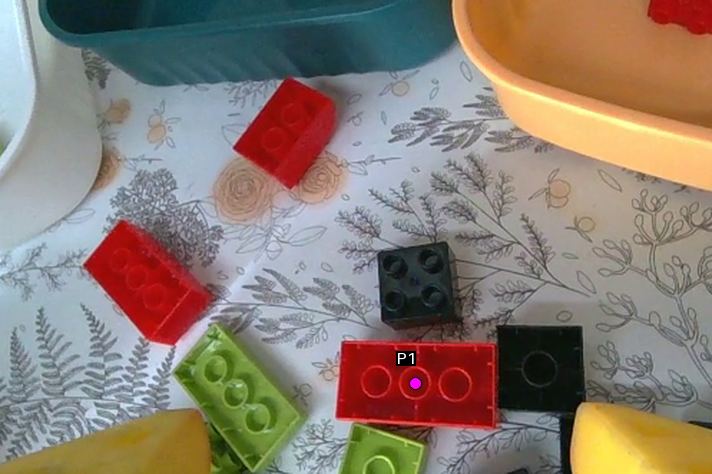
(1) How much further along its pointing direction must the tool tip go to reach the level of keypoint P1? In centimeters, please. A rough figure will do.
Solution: 11
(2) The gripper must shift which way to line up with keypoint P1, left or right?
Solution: right
